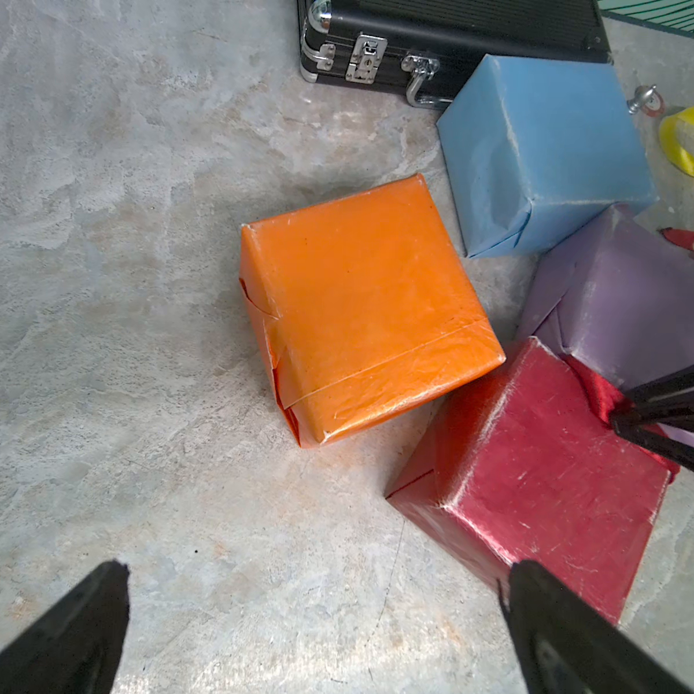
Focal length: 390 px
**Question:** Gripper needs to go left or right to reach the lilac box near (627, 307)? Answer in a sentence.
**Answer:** The side of the gripper that the lilac box near (627, 307) is on is the right.

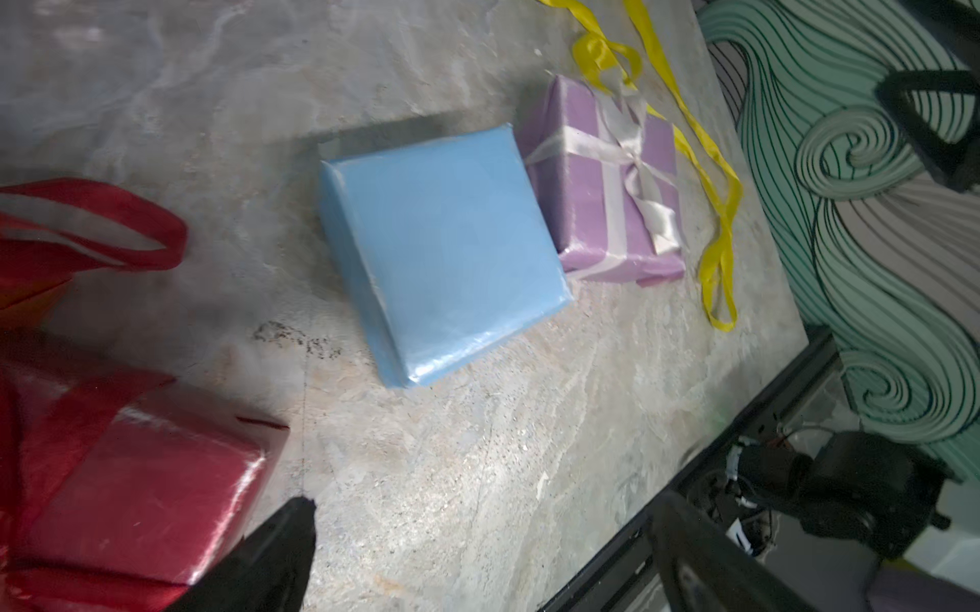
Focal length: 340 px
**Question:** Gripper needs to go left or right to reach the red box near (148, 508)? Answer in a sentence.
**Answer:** The side of the gripper that the red box near (148, 508) is on is the left.

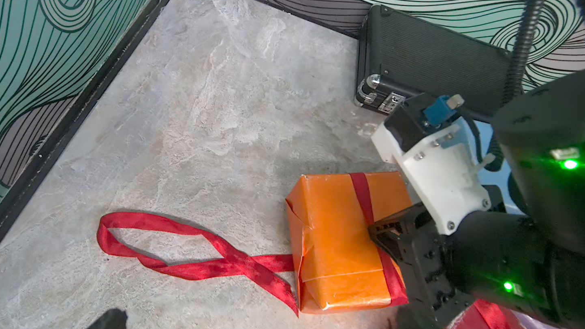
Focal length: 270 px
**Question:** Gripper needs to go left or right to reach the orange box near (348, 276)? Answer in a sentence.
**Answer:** The side of the gripper that the orange box near (348, 276) is on is the right.

